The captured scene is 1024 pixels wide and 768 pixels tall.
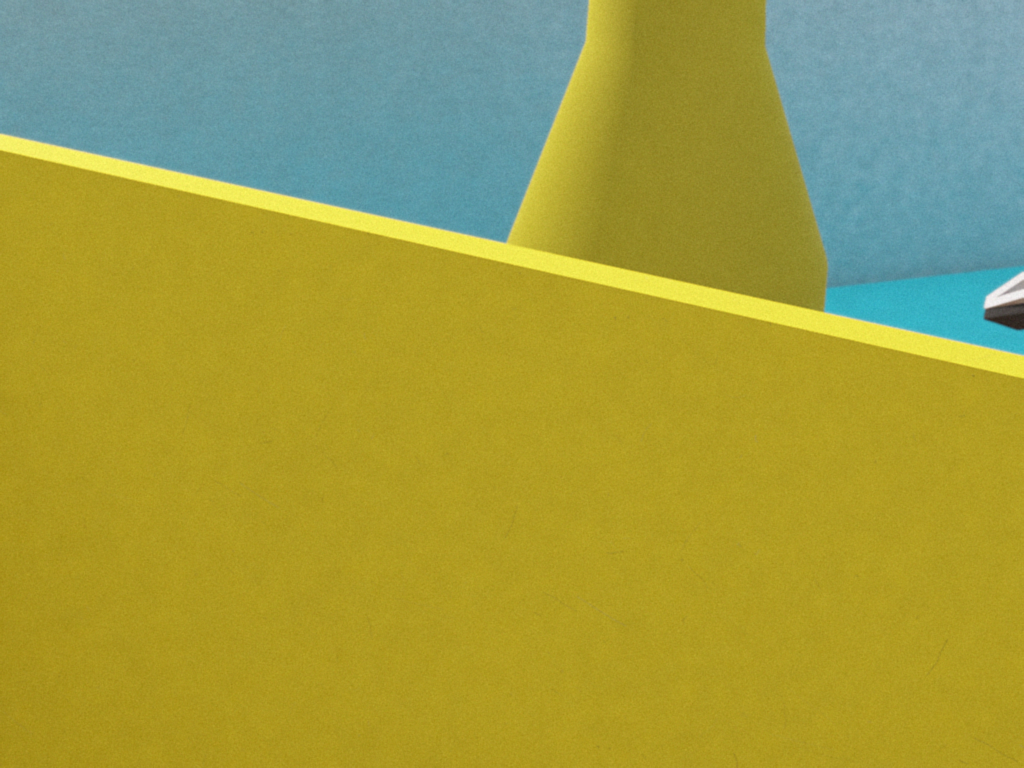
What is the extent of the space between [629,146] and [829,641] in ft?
0.42

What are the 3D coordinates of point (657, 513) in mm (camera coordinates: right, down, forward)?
(17, 15, 220)

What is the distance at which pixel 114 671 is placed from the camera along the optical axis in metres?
0.29

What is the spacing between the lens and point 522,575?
23.5cm

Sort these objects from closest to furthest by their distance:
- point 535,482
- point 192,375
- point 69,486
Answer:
point 535,482, point 192,375, point 69,486

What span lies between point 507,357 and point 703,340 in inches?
1.12

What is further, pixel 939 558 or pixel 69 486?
pixel 69 486

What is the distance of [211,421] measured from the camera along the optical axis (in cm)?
26.2

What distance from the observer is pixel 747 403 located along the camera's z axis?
0.21 meters

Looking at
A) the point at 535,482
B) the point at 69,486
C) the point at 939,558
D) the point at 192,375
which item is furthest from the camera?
the point at 69,486

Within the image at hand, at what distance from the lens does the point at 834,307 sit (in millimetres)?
2903

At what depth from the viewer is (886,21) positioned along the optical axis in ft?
9.44

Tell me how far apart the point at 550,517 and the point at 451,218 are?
2486 millimetres

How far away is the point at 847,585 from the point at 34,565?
0.15 m

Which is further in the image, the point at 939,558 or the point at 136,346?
the point at 136,346

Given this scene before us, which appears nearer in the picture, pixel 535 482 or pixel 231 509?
pixel 535 482

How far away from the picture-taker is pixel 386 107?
2606mm

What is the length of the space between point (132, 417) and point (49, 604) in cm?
4.4

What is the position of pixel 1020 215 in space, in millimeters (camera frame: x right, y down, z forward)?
(856, -284, 3103)

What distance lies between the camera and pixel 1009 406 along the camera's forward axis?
0.622 feet

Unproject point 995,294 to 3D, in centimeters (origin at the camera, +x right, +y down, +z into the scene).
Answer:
(10.3, -1.9, 39.4)

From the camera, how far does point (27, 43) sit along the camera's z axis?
2.39 meters

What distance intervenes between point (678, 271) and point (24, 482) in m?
0.11
